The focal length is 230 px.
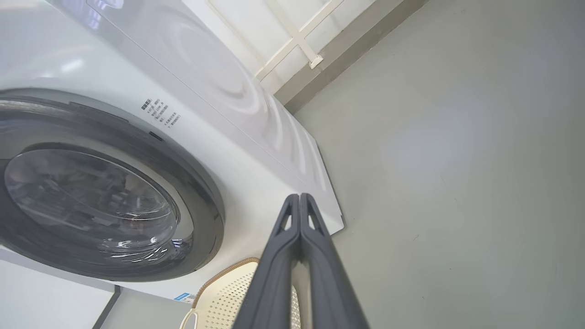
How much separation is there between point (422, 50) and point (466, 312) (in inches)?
30.32

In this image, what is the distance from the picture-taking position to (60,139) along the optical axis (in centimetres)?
29.2

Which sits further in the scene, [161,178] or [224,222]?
[224,222]

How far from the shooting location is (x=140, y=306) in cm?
106.0

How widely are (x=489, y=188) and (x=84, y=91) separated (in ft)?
2.18

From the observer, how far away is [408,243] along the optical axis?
0.45 metres

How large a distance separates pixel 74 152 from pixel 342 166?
0.62 m

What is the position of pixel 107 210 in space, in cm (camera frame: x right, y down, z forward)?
(-37.3, 9.4, 44.4)

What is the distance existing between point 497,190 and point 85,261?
863mm

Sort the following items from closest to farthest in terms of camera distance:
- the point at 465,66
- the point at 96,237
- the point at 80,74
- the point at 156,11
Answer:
the point at 80,74 → the point at 156,11 → the point at 96,237 → the point at 465,66

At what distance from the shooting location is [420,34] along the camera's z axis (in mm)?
810

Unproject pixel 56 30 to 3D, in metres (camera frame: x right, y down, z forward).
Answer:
(-0.267, -0.153, 0.237)

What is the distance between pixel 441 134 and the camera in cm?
53.5

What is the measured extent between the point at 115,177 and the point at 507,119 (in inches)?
30.28

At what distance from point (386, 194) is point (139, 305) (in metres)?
1.27

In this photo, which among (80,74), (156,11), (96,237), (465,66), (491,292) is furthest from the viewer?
(465,66)

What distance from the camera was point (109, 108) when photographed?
30.2 cm

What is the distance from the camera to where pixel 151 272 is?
0.51m

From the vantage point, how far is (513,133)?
0.42m

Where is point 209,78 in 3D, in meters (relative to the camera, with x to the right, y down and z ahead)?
(-0.151, -0.159, 0.413)

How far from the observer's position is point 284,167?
0.45 m

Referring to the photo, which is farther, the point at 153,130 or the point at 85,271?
the point at 85,271

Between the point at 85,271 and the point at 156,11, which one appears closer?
the point at 156,11
